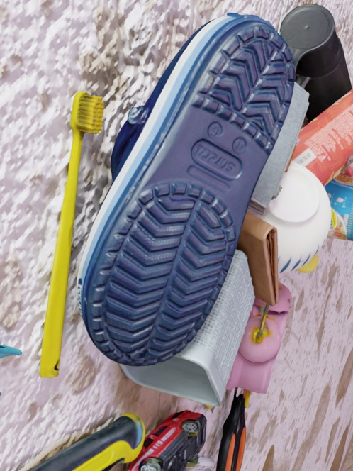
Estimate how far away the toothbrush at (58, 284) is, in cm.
42.0
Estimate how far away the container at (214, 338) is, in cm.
55.1
